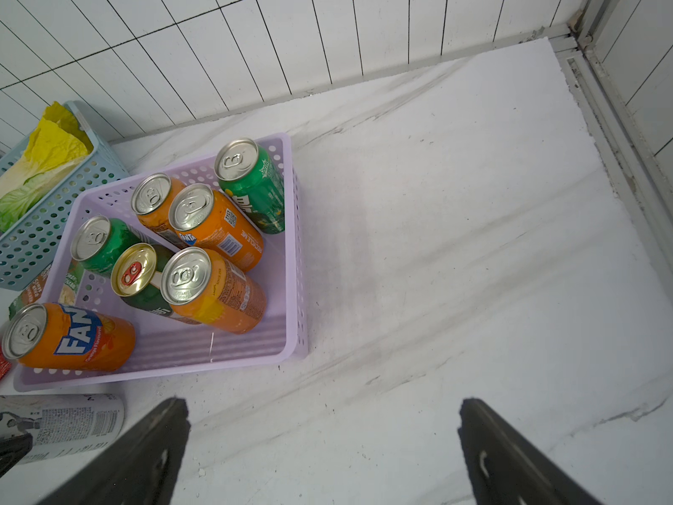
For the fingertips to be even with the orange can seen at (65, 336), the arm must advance 16.7 cm.
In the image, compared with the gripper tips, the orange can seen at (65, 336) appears higher.
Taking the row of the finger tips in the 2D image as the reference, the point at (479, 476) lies below it.
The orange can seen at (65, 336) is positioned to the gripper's left.
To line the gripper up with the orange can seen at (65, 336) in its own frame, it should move 27.7 cm left and 12.1 cm down.
